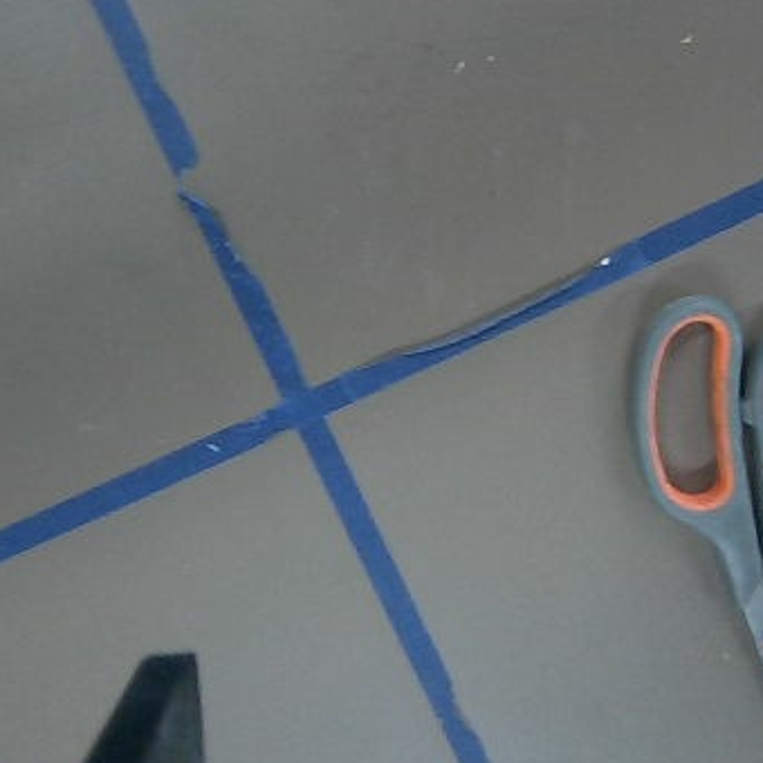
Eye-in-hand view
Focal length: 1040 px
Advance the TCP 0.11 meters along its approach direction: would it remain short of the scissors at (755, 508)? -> Yes
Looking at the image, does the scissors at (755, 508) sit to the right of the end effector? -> Yes
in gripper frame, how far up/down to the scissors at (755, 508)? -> Down by 0.031 meters
